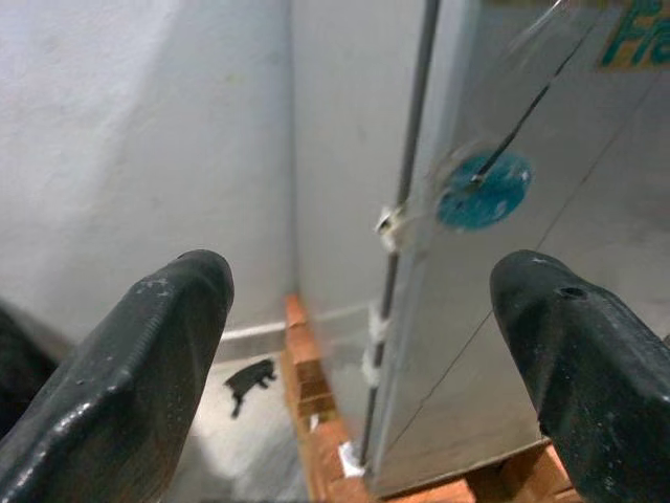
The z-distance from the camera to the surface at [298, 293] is 907 millimetres.
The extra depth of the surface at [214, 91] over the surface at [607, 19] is 416 millimetres.
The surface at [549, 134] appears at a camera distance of 285 millimetres.
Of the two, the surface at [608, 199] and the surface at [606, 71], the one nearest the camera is the surface at [606, 71].
